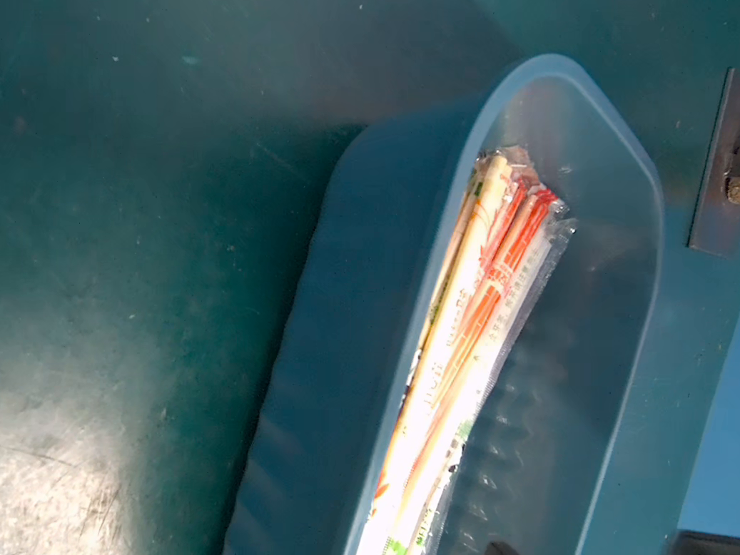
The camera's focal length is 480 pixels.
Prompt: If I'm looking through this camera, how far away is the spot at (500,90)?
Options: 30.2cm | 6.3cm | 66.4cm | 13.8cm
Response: 13.8cm

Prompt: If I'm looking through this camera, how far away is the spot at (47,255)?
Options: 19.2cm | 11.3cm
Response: 11.3cm

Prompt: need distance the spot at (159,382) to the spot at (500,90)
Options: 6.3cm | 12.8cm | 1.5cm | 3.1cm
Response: 12.8cm

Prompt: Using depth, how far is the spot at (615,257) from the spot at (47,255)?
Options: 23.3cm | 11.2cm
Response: 23.3cm

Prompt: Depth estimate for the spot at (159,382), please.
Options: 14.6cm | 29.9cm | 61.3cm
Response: 14.6cm

